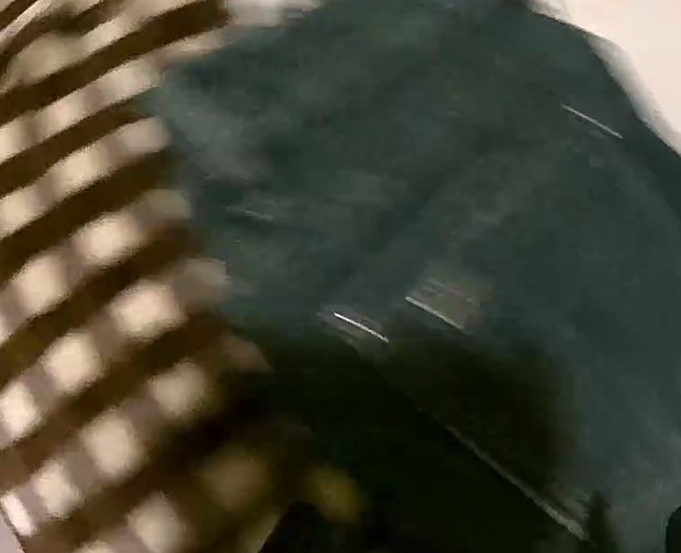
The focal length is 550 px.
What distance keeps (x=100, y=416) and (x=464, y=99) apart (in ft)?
0.478

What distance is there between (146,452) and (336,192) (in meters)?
0.092

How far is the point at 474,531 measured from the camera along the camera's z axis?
0.135 m

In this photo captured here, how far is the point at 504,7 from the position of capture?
6.71 inches

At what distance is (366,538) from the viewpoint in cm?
14.7

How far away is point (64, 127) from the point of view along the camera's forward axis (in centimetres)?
17.8

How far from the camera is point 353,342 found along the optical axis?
5.54 inches

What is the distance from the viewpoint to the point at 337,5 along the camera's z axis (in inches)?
6.41

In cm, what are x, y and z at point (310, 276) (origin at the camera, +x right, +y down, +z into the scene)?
(-0.8, 0.0, 14.1)

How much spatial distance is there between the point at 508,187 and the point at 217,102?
8.8 cm

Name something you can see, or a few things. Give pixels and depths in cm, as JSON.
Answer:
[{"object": "jeans", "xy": [490, 245], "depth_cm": 15.1}]

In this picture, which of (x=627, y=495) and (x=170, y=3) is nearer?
(x=627, y=495)

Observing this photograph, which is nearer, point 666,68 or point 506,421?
point 506,421

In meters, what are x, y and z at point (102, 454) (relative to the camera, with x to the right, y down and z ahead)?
(-0.076, 0.050, 0.151)

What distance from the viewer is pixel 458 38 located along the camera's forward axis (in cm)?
16.5

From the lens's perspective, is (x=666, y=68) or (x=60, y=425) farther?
(x=666, y=68)

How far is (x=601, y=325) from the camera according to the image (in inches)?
5.94

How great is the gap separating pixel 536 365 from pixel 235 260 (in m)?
0.087
